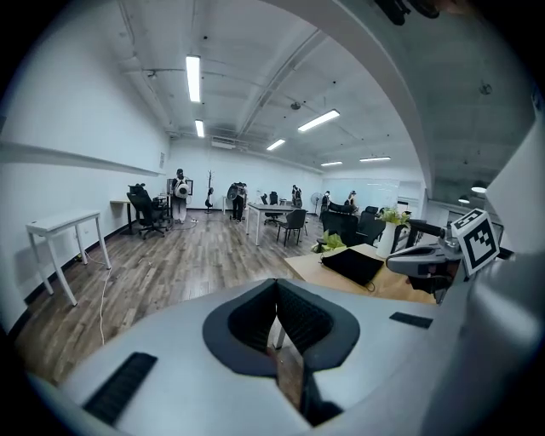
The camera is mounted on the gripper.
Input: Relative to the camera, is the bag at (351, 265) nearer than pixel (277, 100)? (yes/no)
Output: Yes.
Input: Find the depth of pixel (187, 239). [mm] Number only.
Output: 2204
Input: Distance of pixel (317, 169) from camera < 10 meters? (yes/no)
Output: Yes.
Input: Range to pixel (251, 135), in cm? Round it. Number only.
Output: 483
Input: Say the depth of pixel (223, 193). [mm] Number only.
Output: 5022
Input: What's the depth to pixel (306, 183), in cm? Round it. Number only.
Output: 648
